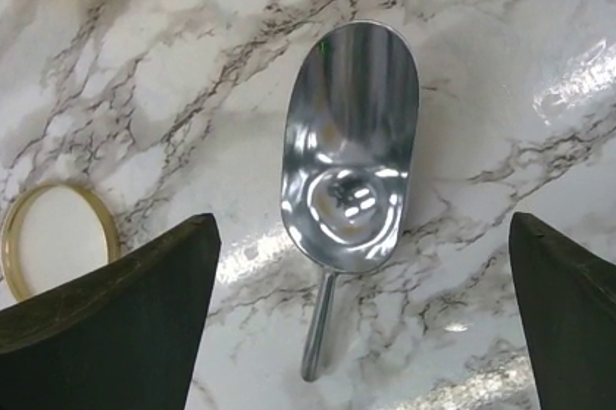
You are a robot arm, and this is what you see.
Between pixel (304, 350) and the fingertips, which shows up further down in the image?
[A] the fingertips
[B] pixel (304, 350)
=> B
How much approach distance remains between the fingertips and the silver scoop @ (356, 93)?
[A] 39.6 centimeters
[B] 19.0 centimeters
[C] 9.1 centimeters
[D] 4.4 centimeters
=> C
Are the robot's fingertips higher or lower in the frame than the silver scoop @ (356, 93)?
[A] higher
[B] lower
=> B
